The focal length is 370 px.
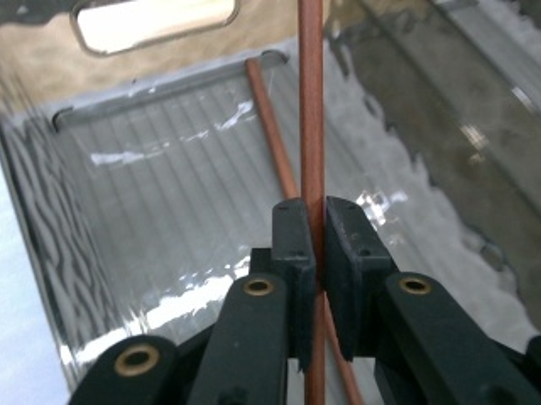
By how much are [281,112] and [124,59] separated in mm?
93

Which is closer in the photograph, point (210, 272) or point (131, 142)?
point (210, 272)

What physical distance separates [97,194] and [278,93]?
0.123m

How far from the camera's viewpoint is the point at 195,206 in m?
0.194

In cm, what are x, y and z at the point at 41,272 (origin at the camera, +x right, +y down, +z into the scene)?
(-6.2, 1.9, 10.1)

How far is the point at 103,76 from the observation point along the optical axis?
20.7 cm

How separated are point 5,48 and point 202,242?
0.121 metres

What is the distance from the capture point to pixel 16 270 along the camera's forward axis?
0.564 ft

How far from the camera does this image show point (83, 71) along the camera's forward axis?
0.648ft

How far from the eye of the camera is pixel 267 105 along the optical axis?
225 millimetres

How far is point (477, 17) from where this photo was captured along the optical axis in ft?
0.960

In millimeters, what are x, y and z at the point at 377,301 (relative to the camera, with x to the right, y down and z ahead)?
(21, 20, 72)

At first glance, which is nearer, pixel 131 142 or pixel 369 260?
pixel 369 260

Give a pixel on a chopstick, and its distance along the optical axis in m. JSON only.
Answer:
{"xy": [311, 102], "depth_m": 0.090}

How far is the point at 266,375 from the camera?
0.050 m

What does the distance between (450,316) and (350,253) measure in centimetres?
2.2

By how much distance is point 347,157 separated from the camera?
0.217m

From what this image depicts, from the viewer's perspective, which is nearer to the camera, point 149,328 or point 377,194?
point 149,328
